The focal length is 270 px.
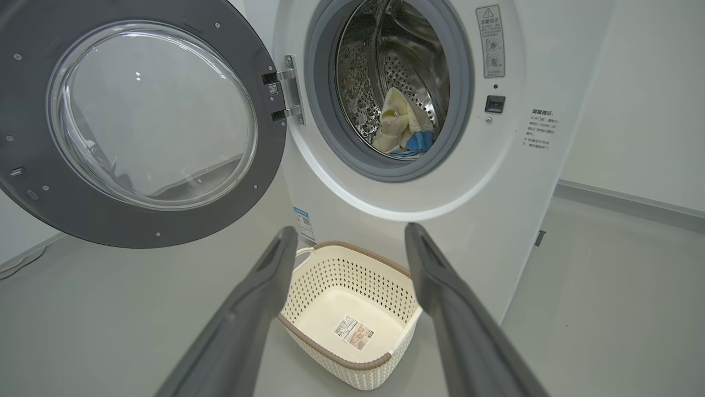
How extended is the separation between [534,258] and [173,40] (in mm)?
918

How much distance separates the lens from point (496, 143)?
0.373m

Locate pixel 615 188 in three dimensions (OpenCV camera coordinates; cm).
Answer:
(81.9, -3.0, 82.0)

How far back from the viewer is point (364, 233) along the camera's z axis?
0.647 m

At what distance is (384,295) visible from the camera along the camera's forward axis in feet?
2.040

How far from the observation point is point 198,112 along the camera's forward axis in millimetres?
463

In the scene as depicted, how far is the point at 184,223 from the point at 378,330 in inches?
17.86

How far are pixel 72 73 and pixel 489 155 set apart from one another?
1.895ft

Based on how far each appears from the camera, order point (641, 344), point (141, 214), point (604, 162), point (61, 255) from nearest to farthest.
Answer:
point (141, 214) → point (641, 344) → point (604, 162) → point (61, 255)

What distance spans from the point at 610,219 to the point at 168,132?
1.193 metres

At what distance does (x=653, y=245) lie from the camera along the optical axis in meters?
0.729

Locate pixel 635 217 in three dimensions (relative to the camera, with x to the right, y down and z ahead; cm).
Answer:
(89.7, 6.1, 82.6)

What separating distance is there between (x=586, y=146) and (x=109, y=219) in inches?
46.79

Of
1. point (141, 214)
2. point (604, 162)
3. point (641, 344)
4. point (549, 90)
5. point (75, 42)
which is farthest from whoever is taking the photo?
point (604, 162)

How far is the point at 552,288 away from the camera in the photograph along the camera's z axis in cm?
64.9

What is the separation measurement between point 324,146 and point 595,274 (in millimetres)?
746

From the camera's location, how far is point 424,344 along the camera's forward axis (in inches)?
22.26

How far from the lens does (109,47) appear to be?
1.185ft

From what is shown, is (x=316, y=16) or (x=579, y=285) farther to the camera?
(x=579, y=285)

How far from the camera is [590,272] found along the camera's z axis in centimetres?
67.8

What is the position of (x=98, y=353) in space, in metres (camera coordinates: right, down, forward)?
(-0.592, 0.364, 0.610)

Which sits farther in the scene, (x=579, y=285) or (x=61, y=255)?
(x=61, y=255)

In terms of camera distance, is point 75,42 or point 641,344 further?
point 641,344
